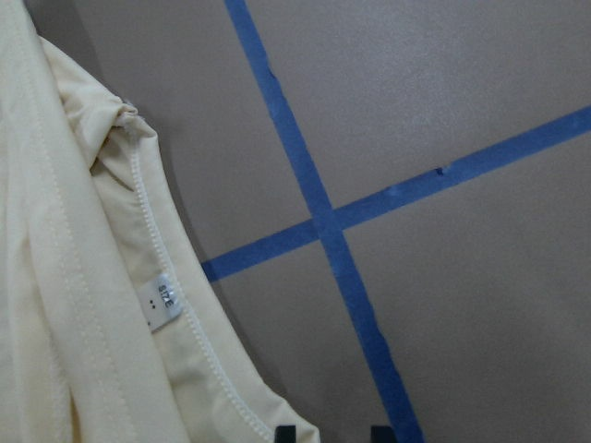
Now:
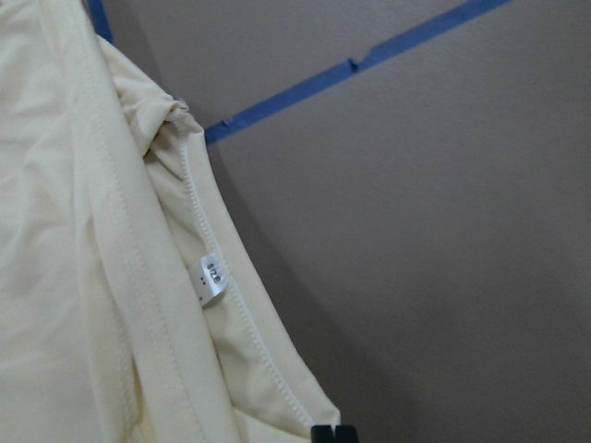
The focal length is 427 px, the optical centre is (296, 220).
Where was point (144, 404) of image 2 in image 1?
out of view
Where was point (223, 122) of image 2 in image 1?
[435, 170]
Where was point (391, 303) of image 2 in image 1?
out of view
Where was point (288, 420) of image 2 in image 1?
out of view
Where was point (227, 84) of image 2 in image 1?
[436, 121]
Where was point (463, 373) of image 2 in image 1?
out of view
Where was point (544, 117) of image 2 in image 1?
out of view
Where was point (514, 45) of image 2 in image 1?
out of view
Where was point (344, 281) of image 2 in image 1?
out of view
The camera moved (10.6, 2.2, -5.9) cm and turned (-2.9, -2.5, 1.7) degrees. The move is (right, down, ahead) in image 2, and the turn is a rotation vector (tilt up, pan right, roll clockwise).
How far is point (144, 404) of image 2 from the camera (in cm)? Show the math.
Same point in image 1: out of view, so can't triangulate
Depth by eye ≈ 19.2 cm
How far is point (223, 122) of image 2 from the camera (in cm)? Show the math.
Same point in image 1: (435, 170)
Lens distortion: small
Corrected for the turn = (435, 170) rotated by (2.9, 2.5, -1.7) degrees = (455, 143)
Parallax in x = 455 − 223 = 232 px
Pixels from centre = 455 − 296 = 159 px
Depth = (focal length × move right − pixels from centre × move ahead) ÷ parallax = (427 × 10.6 − 159 × (-5.9)) ÷ 232 = (4526.2 − (-938.1)) ÷ 232 = 5464.3 ÷ 232 = 23.6 cm
